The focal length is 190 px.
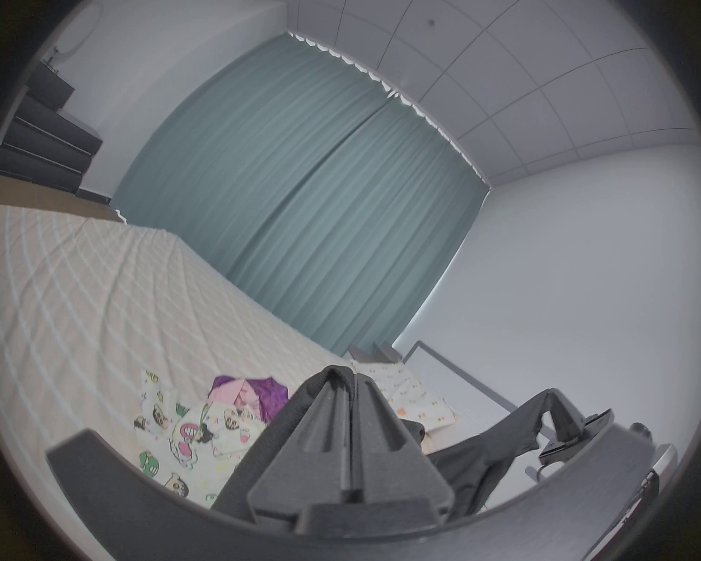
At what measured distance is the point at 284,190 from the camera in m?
1.433

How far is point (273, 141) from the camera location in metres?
1.365

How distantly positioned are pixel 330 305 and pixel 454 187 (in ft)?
5.942

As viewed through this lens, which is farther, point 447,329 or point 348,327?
point 348,327

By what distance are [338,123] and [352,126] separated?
141 mm

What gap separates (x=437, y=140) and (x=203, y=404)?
104.06 inches

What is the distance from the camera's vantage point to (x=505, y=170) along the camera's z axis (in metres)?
1.559

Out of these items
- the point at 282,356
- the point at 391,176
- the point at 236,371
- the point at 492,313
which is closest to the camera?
the point at 236,371

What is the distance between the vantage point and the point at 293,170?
143.3 centimetres

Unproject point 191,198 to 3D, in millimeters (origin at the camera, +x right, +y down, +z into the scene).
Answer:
(-1361, -703, 1259)

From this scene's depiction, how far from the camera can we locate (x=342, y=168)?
60.04 inches

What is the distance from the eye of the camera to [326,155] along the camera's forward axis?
4.923 ft

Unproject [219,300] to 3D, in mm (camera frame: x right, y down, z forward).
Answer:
(-644, 99, 826)

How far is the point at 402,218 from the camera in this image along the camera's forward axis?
169.9 cm

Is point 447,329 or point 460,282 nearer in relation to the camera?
point 447,329

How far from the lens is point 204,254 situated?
52.08 inches

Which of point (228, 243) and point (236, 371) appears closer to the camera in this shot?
point (236, 371)

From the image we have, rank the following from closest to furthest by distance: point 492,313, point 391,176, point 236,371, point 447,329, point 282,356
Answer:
1. point 236,371
2. point 282,356
3. point 492,313
4. point 447,329
5. point 391,176

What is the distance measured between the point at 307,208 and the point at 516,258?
170.7 centimetres

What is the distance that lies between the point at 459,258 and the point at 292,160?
1.832 m

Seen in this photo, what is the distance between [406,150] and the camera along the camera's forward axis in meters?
1.645

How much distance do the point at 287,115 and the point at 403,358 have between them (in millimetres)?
2435

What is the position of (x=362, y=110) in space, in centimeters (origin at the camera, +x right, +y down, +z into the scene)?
(12.1, -169.6, 149.5)
